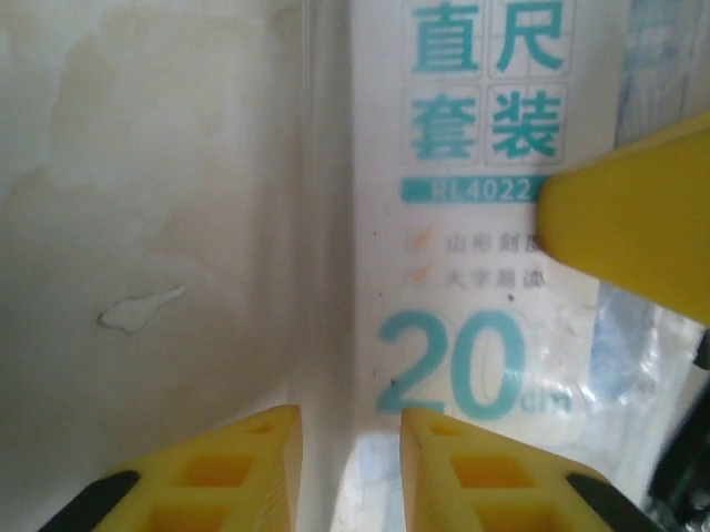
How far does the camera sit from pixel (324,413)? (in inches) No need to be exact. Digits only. 4
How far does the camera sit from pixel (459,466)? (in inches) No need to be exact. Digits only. 3
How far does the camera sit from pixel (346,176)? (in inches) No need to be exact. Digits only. 4
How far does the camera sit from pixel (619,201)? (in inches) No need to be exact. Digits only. 3
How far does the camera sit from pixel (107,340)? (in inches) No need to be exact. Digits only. 3
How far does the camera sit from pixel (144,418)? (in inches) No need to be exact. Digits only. 4
